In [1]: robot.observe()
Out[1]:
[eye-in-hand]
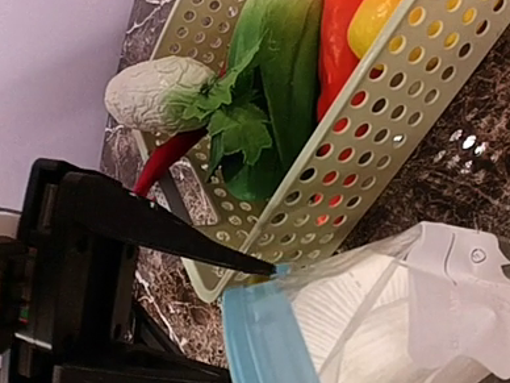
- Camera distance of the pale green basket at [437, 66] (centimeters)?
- 19.8cm
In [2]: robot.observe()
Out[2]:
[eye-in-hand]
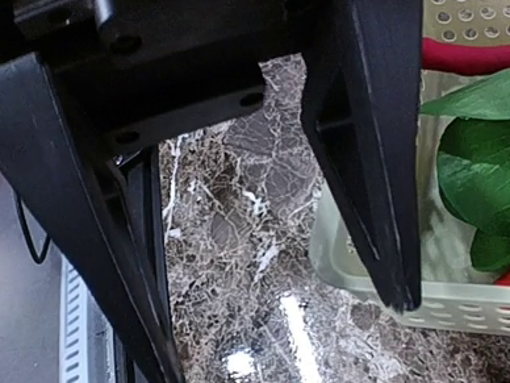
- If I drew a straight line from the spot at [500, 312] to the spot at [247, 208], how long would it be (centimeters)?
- 20.3cm
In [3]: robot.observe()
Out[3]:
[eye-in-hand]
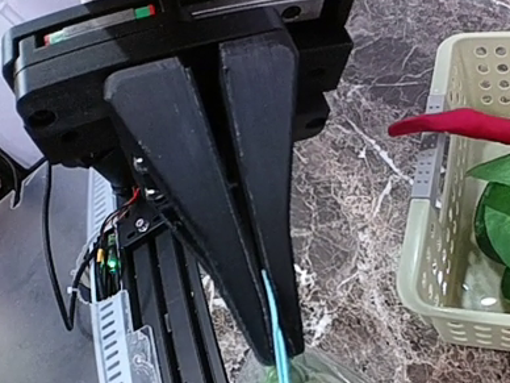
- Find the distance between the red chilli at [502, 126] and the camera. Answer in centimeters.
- 25.0cm
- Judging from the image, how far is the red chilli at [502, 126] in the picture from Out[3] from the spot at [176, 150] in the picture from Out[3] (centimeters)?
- 22.9cm
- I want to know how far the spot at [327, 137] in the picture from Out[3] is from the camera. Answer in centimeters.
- 40.9cm
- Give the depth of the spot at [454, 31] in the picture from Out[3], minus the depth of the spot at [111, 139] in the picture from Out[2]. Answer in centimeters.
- 29.3cm
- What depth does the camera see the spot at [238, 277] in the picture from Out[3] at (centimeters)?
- 10.3cm
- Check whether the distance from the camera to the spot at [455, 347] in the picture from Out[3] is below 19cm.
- nope
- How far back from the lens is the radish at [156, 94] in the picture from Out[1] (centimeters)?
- 27.7cm
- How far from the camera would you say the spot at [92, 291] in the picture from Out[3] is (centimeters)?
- 44.4cm
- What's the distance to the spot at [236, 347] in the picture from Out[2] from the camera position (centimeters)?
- 26.0cm
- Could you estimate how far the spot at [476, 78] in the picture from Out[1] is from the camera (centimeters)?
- 21.6cm
